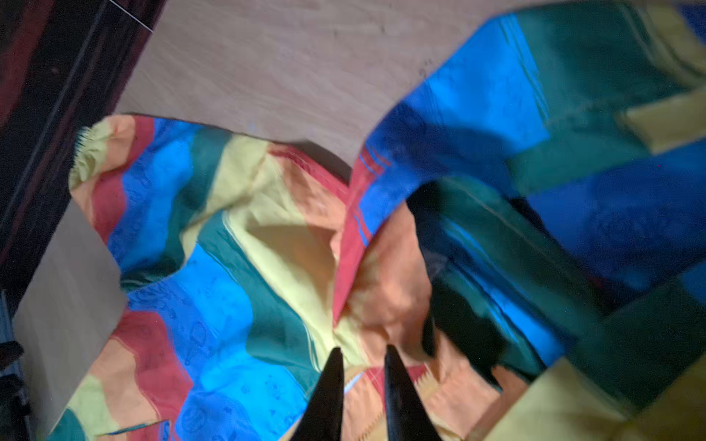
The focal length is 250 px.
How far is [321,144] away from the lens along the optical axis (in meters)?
0.21

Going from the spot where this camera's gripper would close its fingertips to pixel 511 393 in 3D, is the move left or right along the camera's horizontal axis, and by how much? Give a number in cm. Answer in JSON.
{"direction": "right", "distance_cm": 7.9}

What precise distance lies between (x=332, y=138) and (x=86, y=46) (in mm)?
472

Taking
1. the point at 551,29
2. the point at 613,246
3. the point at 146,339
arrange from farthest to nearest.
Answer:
the point at 146,339 → the point at 551,29 → the point at 613,246

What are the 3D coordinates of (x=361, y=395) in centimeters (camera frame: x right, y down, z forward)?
(0.7, 10.8, 16.3)

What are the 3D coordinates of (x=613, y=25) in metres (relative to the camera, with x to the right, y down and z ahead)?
(0.134, -0.093, 0.126)

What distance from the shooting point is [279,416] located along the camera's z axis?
18.2 centimetres

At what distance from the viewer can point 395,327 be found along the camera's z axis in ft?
0.41

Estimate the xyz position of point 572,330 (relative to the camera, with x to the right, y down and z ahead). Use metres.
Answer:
(0.102, 0.048, 0.113)

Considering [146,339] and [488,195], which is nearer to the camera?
[488,195]

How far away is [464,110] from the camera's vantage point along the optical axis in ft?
0.49

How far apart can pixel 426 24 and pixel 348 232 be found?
0.17 m

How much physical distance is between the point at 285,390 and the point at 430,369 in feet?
0.37

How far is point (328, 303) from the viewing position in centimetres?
15.9

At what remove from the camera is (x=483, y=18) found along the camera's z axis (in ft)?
0.58

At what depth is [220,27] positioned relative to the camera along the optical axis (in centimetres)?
30.3

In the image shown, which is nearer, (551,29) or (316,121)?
(551,29)

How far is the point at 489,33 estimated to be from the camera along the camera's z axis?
149mm

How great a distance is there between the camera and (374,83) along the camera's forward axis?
0.20 metres

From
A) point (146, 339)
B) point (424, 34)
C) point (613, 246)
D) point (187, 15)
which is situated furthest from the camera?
point (187, 15)

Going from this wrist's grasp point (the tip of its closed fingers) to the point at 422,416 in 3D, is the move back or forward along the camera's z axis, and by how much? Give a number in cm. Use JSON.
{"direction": "back", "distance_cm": 3.1}

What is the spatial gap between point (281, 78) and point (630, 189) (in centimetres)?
26.6

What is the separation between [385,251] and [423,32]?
0.17 metres

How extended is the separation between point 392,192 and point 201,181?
230 mm

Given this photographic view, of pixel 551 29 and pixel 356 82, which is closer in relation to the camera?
pixel 551 29

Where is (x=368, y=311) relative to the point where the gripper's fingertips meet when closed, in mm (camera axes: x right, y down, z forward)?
(9, -5, 36)

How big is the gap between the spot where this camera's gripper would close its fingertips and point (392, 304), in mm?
41
